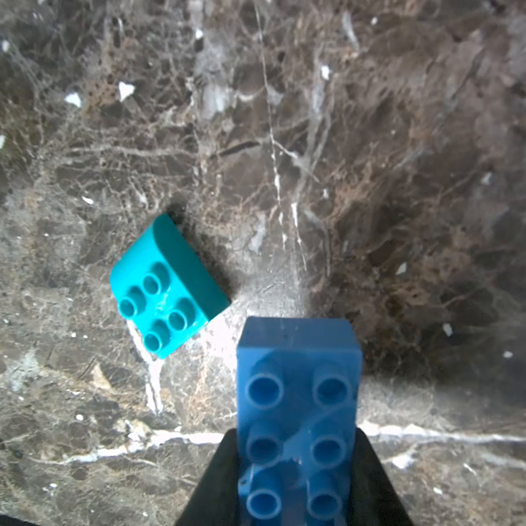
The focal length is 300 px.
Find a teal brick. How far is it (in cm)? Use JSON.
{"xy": [166, 291], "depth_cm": 11.6}
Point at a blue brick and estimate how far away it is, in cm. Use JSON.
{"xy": [296, 409], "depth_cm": 7.4}
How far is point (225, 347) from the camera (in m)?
0.14
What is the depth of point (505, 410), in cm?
11.2
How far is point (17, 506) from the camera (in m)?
0.23
